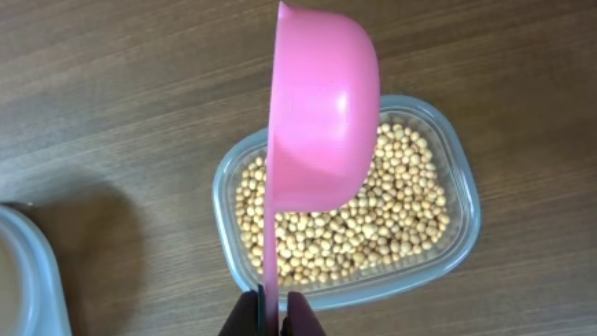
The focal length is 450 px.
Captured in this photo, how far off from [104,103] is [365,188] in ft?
0.79

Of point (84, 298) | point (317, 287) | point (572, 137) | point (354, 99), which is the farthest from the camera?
point (84, 298)

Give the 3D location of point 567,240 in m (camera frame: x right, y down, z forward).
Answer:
(0.194, 0.052, 0.333)

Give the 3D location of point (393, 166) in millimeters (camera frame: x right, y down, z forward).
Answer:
(64, -1, 308)

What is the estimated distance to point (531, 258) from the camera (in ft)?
1.10

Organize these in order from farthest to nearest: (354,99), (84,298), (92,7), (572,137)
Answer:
(92,7) → (84,298) → (572,137) → (354,99)

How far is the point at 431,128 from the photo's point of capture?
0.28 metres

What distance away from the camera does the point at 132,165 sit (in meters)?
0.37

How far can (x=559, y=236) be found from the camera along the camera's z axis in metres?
0.33

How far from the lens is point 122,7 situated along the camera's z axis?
38.8 cm

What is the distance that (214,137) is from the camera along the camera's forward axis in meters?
0.37

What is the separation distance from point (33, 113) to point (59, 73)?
43mm

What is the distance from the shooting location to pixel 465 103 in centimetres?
34.9

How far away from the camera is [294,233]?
296 mm

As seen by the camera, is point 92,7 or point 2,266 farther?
point 92,7

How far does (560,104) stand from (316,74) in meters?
0.31

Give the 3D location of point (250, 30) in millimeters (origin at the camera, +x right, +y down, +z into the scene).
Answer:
(-41, -117, 372)

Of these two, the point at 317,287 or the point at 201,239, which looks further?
the point at 201,239

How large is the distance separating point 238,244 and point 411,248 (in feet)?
0.37

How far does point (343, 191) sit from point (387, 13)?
28.9 centimetres

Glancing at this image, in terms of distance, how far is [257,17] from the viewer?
14.69 inches

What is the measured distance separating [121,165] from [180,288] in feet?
0.38

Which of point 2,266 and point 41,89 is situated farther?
point 41,89
